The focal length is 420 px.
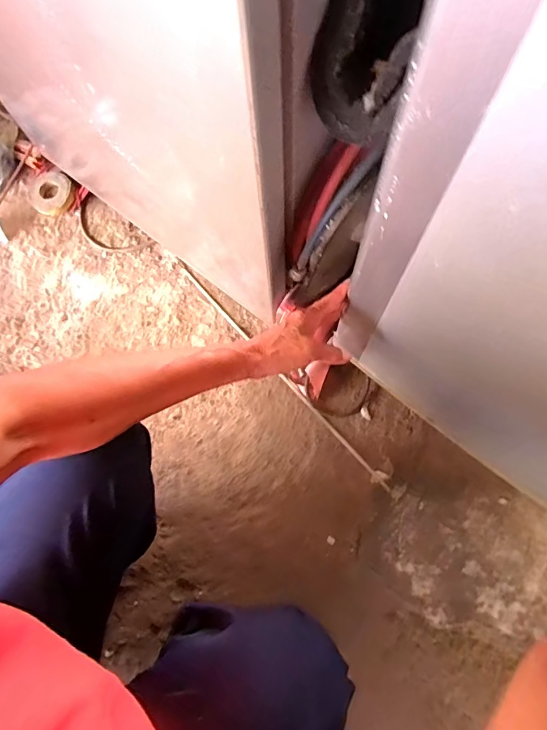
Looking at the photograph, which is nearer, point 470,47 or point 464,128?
point 470,47

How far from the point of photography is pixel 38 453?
315mm

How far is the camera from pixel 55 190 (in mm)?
772

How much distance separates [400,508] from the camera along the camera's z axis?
63.7 centimetres

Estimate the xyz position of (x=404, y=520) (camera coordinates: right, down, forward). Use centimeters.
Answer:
(19.7, 23.4, 63.3)

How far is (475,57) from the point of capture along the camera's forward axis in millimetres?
187

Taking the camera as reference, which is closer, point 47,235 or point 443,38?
point 443,38

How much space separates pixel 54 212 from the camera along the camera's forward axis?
30.73 inches

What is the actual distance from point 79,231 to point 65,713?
2.505 ft

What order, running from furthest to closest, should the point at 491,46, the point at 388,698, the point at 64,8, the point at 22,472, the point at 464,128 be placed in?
the point at 64,8
the point at 388,698
the point at 22,472
the point at 464,128
the point at 491,46

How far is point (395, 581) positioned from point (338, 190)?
21.14 inches

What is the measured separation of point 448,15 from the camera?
184 millimetres

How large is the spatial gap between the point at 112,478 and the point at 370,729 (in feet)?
1.677

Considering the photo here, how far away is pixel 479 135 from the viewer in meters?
0.212

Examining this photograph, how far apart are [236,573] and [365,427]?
29.4 cm

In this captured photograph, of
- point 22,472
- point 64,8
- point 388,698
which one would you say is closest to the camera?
point 22,472

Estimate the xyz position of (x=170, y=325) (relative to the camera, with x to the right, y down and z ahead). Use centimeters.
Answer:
(-18.0, -6.9, 73.6)

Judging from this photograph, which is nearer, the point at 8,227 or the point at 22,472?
the point at 22,472

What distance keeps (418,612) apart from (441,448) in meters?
0.238

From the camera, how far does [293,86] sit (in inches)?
12.58

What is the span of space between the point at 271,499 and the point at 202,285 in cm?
37.9

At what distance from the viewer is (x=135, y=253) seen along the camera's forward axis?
2.504ft

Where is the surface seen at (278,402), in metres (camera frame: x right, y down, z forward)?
(0.008, 0.061, 0.687)
